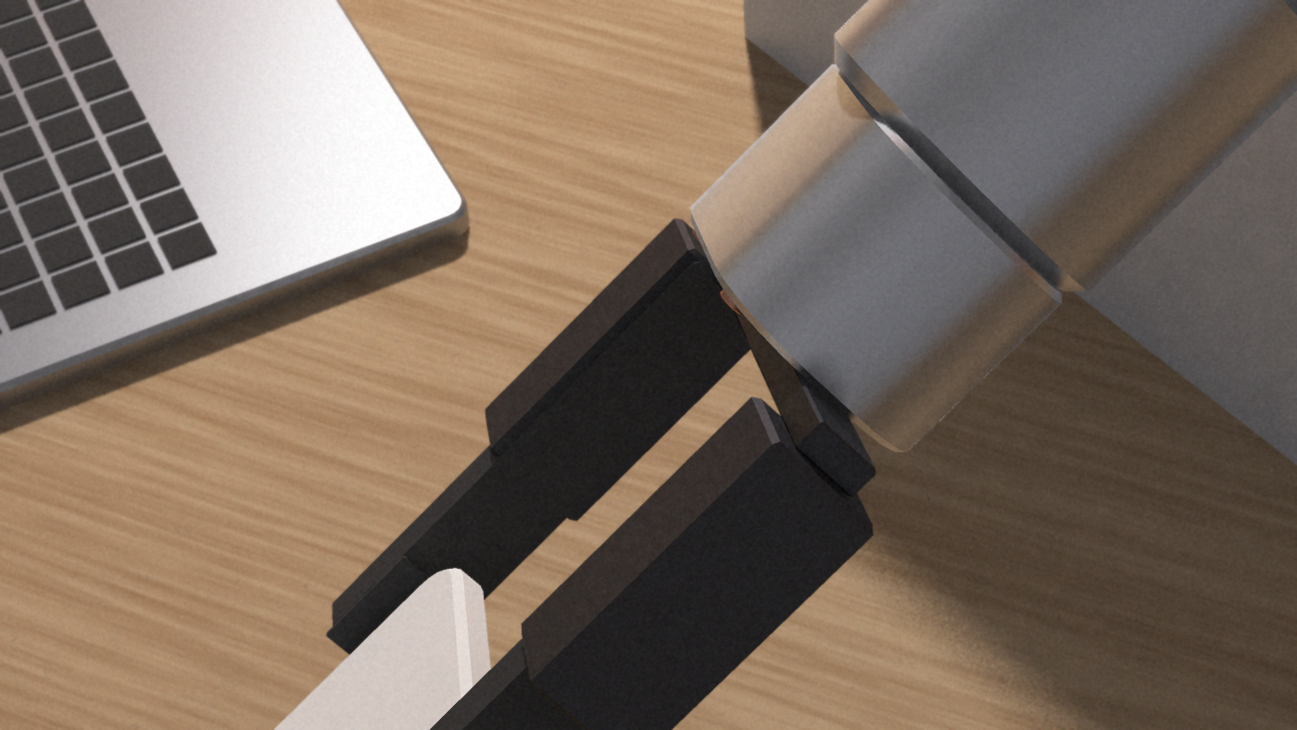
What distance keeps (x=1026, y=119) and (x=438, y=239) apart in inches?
20.50

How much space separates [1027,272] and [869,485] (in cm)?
42.4

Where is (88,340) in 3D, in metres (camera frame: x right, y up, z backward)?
(-0.185, 0.008, -0.890)

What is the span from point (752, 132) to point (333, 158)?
0.486 feet

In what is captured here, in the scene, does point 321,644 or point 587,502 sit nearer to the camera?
point 587,502

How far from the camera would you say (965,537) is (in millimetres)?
829

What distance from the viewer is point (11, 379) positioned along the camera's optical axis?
881 millimetres

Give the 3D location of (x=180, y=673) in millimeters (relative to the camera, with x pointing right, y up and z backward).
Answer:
(-141, -93, -813)

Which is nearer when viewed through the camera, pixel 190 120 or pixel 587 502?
pixel 587 502

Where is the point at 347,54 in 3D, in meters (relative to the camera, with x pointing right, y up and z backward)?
(-0.109, 0.113, -0.978)

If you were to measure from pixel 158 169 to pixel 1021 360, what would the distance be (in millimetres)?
307

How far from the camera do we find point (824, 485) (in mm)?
405

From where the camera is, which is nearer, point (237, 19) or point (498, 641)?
point (498, 641)

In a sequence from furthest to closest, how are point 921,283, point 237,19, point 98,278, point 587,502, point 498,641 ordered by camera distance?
point 237,19
point 98,278
point 498,641
point 587,502
point 921,283

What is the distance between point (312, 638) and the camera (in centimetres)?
81.8

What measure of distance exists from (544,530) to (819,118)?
10.4cm

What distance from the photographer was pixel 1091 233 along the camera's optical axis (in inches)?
16.88

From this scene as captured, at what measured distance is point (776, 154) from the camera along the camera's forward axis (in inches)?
17.73

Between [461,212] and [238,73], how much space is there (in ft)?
0.369

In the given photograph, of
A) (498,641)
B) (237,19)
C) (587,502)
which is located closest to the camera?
(587,502)

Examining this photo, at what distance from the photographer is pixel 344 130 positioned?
95.1cm

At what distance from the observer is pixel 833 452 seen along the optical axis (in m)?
0.407

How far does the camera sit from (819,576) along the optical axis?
0.409 metres
